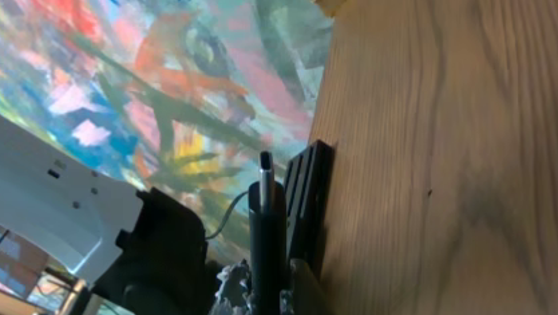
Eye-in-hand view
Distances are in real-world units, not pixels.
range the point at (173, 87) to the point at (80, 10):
26 cm.
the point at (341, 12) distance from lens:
73 cm.
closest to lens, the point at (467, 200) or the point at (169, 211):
The point at (467, 200).
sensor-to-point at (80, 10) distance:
89 cm.
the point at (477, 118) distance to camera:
32 cm.
